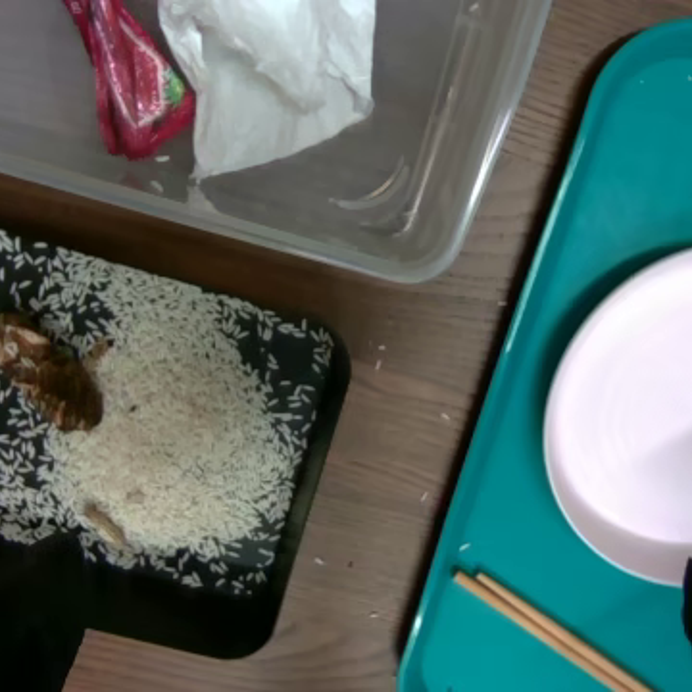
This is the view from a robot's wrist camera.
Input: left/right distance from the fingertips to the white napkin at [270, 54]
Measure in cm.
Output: 5.1 cm to the left
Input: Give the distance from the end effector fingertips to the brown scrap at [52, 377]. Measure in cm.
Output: About 26.7 cm
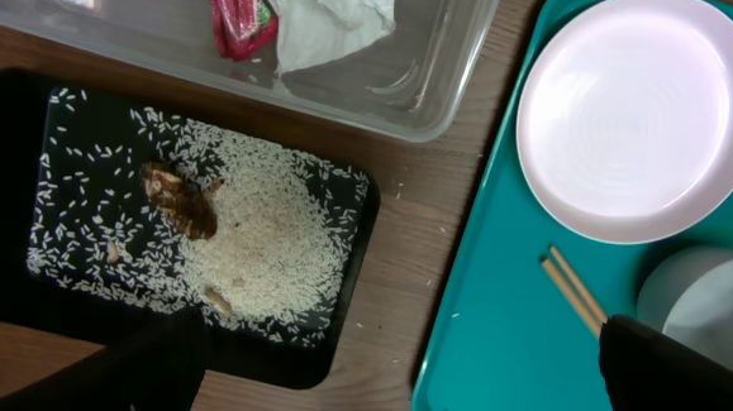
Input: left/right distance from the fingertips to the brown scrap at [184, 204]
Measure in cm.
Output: 16.5 cm to the left
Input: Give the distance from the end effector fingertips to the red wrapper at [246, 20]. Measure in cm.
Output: About 25.5 cm
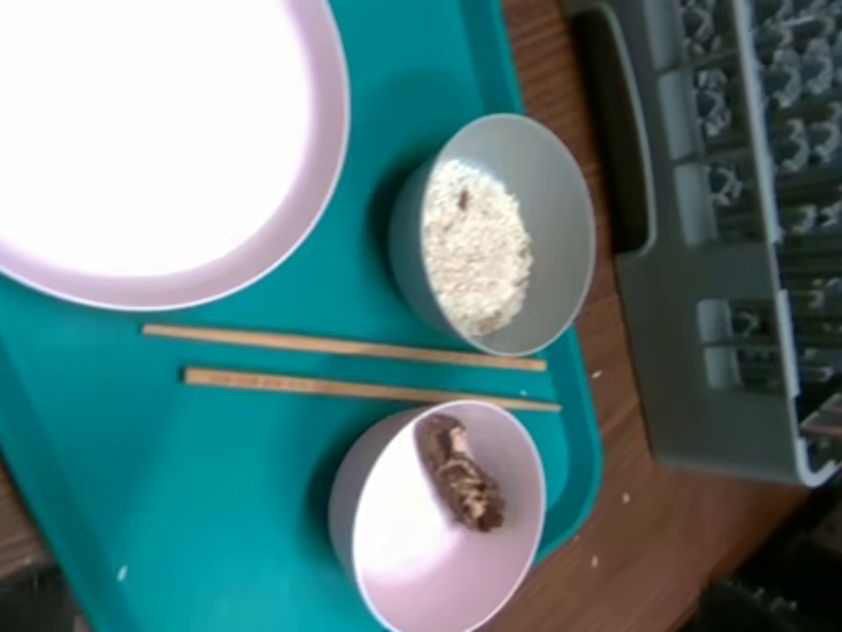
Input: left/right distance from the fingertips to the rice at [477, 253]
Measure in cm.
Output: 4.9 cm to the right
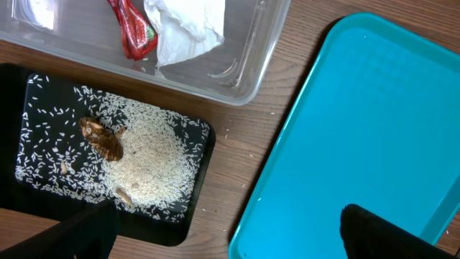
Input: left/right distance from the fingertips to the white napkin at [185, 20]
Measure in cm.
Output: 5.1 cm to the left
